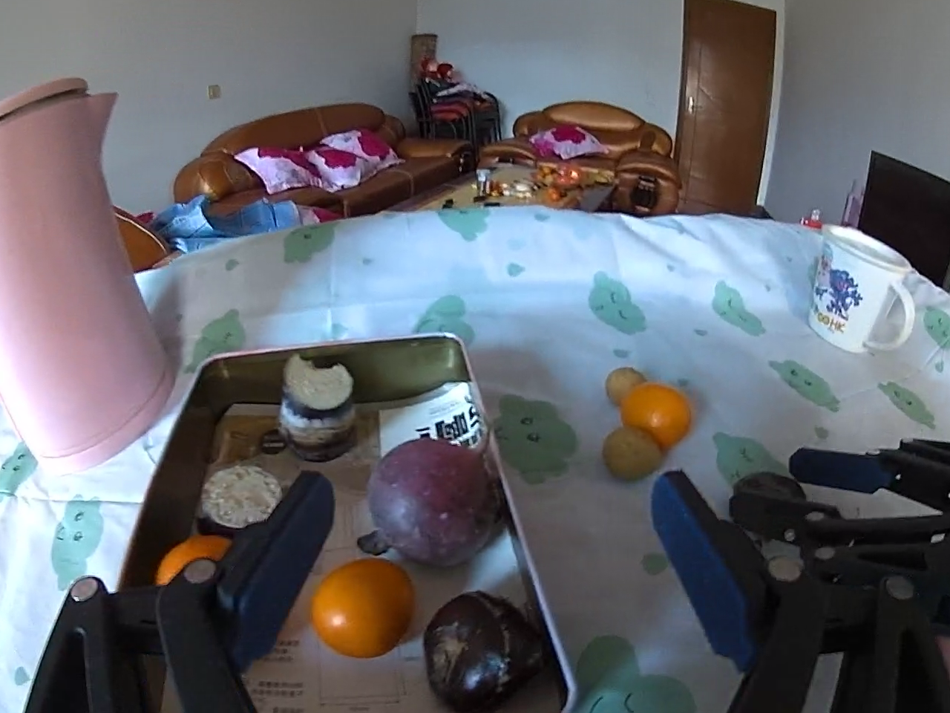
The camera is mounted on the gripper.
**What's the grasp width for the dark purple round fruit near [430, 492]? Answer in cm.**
About 5.0 centimetres

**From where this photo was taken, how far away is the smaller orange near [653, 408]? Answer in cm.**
About 22.4 centimetres

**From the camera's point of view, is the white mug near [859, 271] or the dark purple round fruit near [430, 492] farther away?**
The white mug

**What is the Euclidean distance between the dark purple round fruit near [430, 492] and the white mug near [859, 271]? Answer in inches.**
About 15.1 inches

